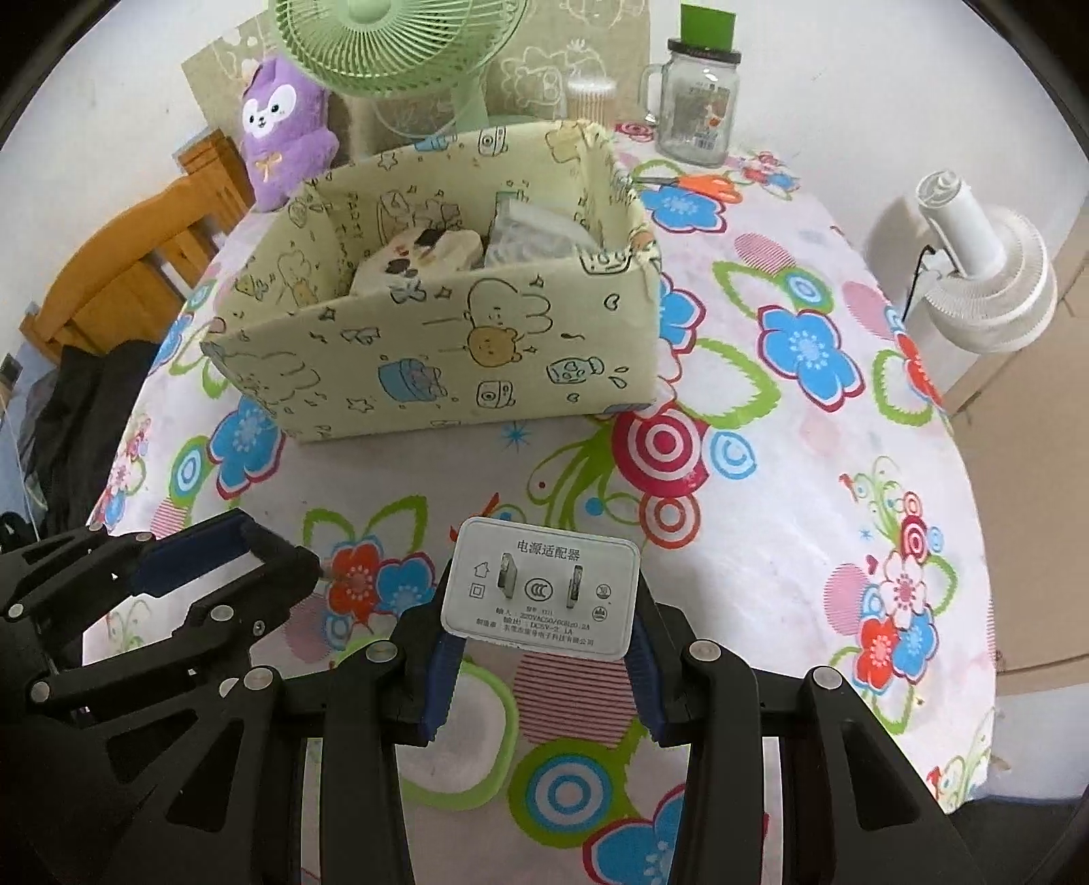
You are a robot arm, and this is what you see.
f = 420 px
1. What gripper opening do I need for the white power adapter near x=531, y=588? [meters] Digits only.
0.026
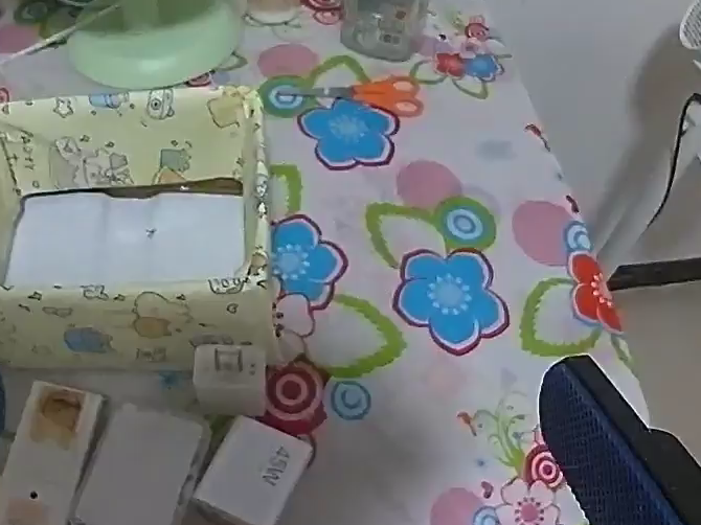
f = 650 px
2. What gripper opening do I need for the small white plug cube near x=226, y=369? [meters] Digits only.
0.041
